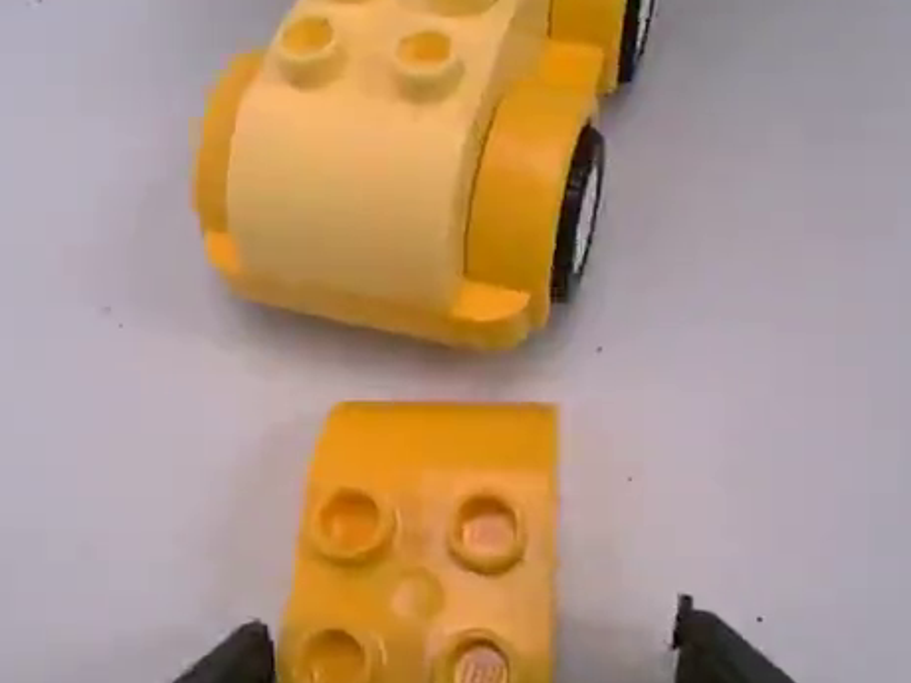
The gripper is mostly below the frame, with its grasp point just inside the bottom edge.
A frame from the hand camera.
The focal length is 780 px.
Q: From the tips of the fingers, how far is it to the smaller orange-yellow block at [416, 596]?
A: 0.5 inches
